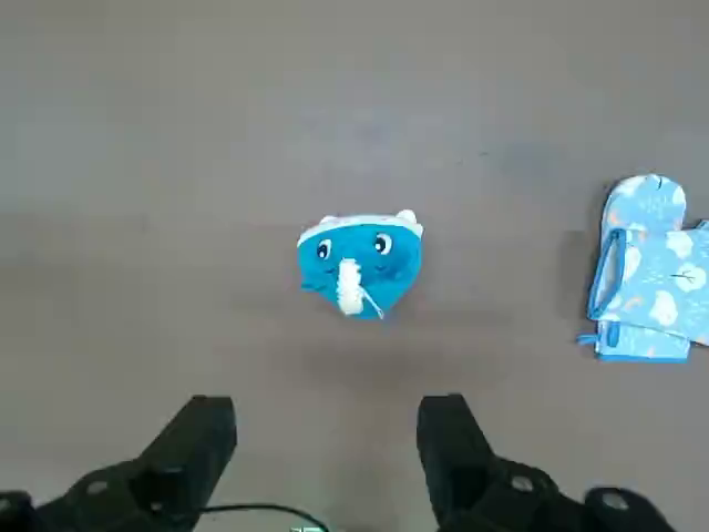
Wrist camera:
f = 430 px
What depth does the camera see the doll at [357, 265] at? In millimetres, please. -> about 428 millimetres
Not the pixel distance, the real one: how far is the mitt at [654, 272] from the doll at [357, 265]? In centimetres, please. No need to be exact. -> about 45 centimetres
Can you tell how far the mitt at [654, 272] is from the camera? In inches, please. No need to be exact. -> about 23 inches
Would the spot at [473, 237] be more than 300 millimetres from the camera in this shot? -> yep
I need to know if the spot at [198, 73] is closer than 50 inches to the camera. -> yep
